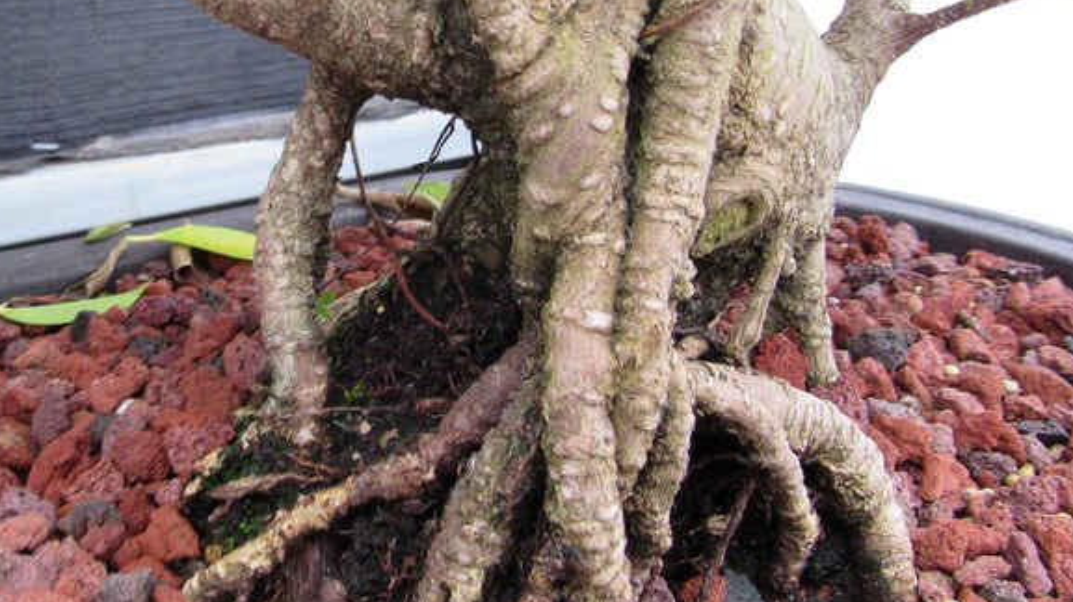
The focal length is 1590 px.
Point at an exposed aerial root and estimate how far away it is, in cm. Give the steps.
Location: (302, 251)
Opposite edges: (287, 433), (317, 65)
Apparent size = √((317 − 287)² + (433 − 65)²) = 369 px
Physical size ≈ 8.9 cm
Depth = focal length × physical size ÷ apparent size = 1590 × 8.9 ÷ 369 = 38.3 cm
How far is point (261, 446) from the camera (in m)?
0.379
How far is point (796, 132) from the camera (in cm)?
36.0
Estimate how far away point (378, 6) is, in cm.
32.9
